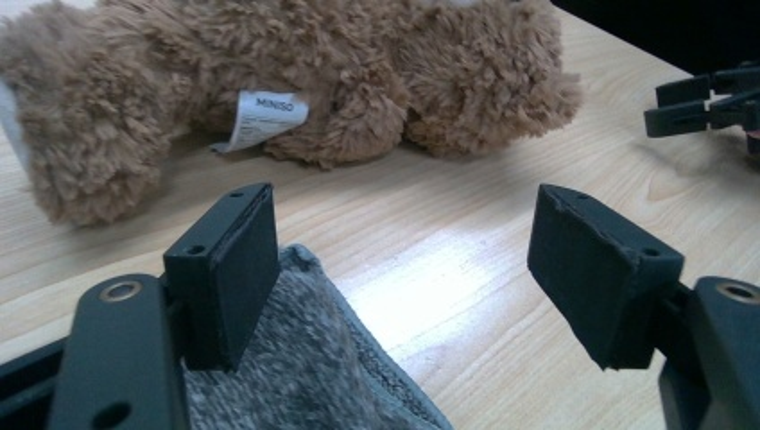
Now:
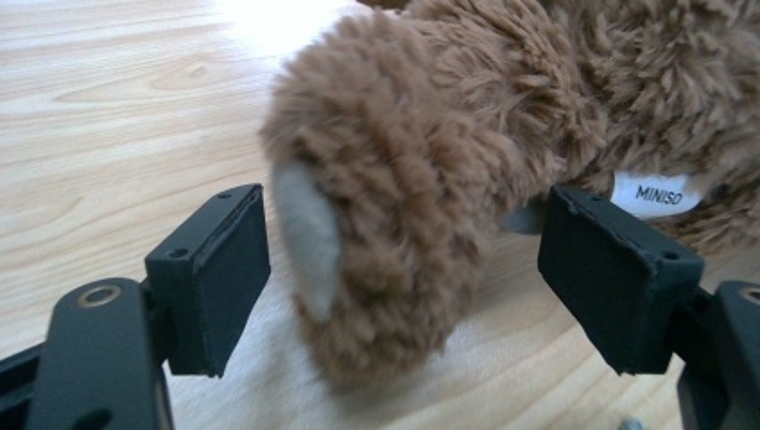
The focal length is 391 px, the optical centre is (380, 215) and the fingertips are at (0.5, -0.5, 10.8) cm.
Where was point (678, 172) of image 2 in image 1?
[284, 90]
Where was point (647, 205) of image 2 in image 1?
[269, 111]
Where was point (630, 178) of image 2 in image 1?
[250, 94]
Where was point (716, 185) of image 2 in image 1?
[319, 99]
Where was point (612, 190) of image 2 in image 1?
[238, 101]
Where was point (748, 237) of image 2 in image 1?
[359, 132]
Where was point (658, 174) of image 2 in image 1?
[270, 91]
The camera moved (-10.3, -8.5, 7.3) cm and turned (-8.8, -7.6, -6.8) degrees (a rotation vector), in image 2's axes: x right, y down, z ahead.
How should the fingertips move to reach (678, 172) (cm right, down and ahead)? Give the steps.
In image 1: (284, 90)
Lens distortion: small
Without the rotation = (284, 90) rotated by (8.8, 7.6, 6.8) degrees = (353, 15)
Shift in x = 353 - 678 = -325 px
Pixels from centre = 353 - 380 = -27 px
Depth = (focal length * move right - pixels from centre * move ahead) / shift = (391 * (-10.3) - (-27) * 7.3) / (-325) = (-4027.3 - (-197.1)) / (-325) = -3830.2 / (-325) = 11.8 cm
Right of the camera = (x - centre x) * depth / focal length = (678 - 380) * 11.8 / 391 = 9.0 cm
Down from the camera = (y - centre y) * depth / focal length = (172 - 215) * 11.8 / 391 = -1.3 cm
Offset = (right, down, depth) - fingertips = (9.0, -1.3, 11.8) - (0.5, -0.5, 10.8) = (8.5, -0.8, 1.0) cm
Between the fingers? no
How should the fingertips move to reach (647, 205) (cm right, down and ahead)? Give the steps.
In image 1: (269, 111)
Lens distortion: small
Without the rotation = (269, 111) rotated by (8.8, 7.6, 6.8) degrees = (336, 37)
Shift in x = 336 - 647 = -311 px
Pixels from centre = 336 - 380 = -44 px
Depth = (focal length * move right - pixels from centre * move ahead) / shift = (391 * (-10.3) - (-44) * 7.3) / (-311) = (-4027.3 - (-321.2)) / (-311) = -3706.1 / (-311) = 11.9 cm
Right of the camera ~ 8.3 cm
Down from the camera ~ -0.3 cm
Offset = (right, down, depth) - fingertips = (8.3, -0.3, 11.9) - (0.5, -0.5, 10.8) = (7.8, 0.2, 1.1) cm
Between the fingers? no
